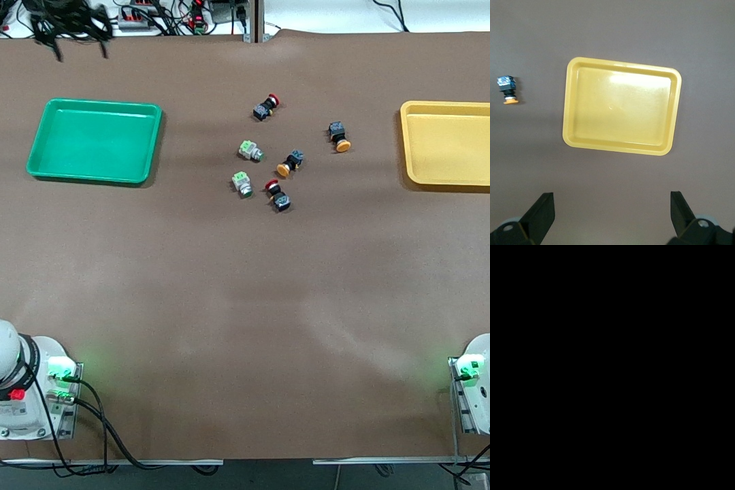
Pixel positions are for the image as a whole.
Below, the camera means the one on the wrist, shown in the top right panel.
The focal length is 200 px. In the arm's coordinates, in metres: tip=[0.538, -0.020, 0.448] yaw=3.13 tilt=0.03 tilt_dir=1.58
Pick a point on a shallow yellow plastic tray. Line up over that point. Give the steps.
Shallow yellow plastic tray: at (616, 148)
Going straight down, the gripper lands at: (620, 121)
Offset right in the image ≈ -0.011 m
Offset up in the image ≈ -0.080 m
Image right, in the arm's axes = (cos(yaw), sin(yaw)) = (cos(3.13), sin(3.13)) = (-1.000, 0.012)
Image up, in the arm's axes = (-sin(yaw), cos(yaw)) = (-0.012, -1.000)
Move = offset right × image right + offset up × image up = -0.011 × (-1.000, 0.012) + (-0.080) × (-0.012, -1.000) = (0.012, 0.080) m
Target = tip + move = (0.538, -0.020) + (0.012, 0.080) = (0.550, 0.060) m
Length of the move = √(0.012² + 0.080²) = 0.081 m
Already lined up (within 0.02 m)? 0.081 ≥ 0.02, so no
